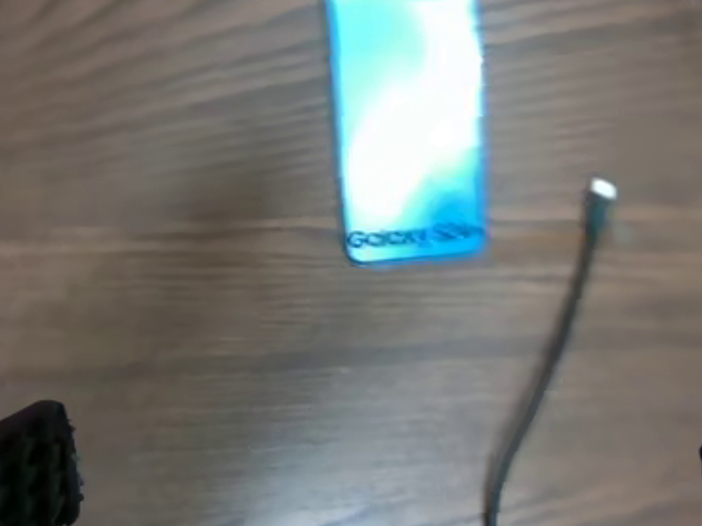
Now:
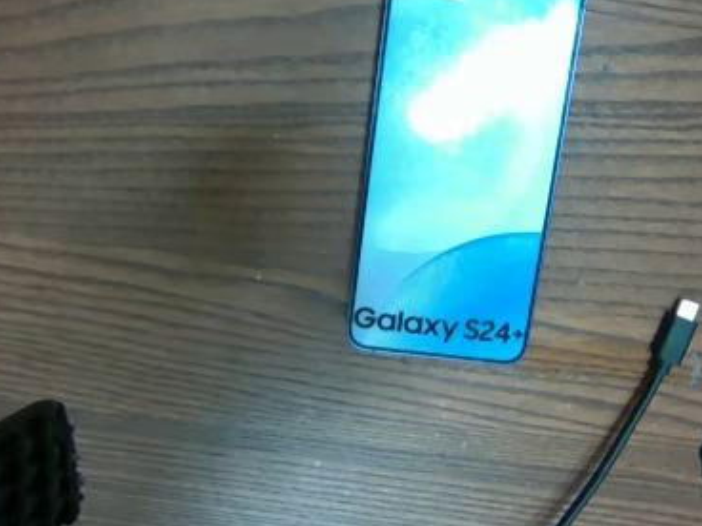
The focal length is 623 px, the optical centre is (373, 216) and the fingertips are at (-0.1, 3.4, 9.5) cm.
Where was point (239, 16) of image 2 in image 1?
[222, 29]
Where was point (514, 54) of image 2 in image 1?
[430, 18]
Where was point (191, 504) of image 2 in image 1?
[249, 425]
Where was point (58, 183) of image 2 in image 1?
[104, 182]
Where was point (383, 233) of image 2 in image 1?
[358, 171]
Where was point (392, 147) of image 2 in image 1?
[352, 106]
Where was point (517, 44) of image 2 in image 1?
[431, 10]
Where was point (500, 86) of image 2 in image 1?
[425, 43]
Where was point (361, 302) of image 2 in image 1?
[351, 227]
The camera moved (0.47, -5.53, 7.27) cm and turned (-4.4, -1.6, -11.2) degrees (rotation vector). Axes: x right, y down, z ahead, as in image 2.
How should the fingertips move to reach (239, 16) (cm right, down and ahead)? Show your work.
Match in image 1: (222, 29)
Lens distortion: small
With the camera's turn undone = (222, 29) rotated by (4.4, 1.6, 11.2) degrees = (281, -48)
Parallax in y = -48 - 16 = -64 px
Pixels from centre = -48 - 216 = -264 px
Depth = (focal length * move down - pixels from centre * move ahead) / parallax = (623 * (-5.53) - (-264) * 7.27) / (-64) = (-3445.19 - (-1919.28)) / (-64) = -1525.91 / (-64) = 23.8 cm
Right of the camera = (x - centre x) * depth / focal length = (239 - 373) * 23.8 / 623 = -5.1 cm
Down from the camera = (y - centre y) * depth / focal length = (16 - 216) * 23.8 / 623 = -7.6 cm
Offset = (right, down, depth) - fingertips = (-5.1, -7.6, 23.8) - (-0.1, 3.4, 9.5) = (-5.0, -11.0, 14.3) cm
Between the fingers? no
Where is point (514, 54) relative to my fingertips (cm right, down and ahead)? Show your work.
Match in image 1: (430, 18)
Lens distortion: small
With the camera's turn undone = (430, 18) rotated by (4.4, 1.6, 11.2) degrees = (493, -19)
Parallax in y = -19 - 54 = -73 px
Pixels from centre = -19 - 216 = -235 px
Depth = (focal length * move down - pixels from centre * move ahead) / parallax = (623 * (-5.53) - (-235) * 7.27) / (-73) = (-3445.19 - (-1708.45)) / (-73) = -1736.74 / (-73) = 23.8 cm
Right of the camera = (x - centre x) * depth / focal length = (514 - 373) * 23.8 / 623 = 5.4 cm
Down from the camera = (y - centre y) * depth / focal length = (54 - 216) * 23.8 / 623 = -6.2 cm
Offset = (right, down, depth) - fingertips = (5.4, -6.2, 23.8) - (-0.1, 3.4, 9.5) = (5.5, -9.6, 14.3) cm
Between the fingers? no
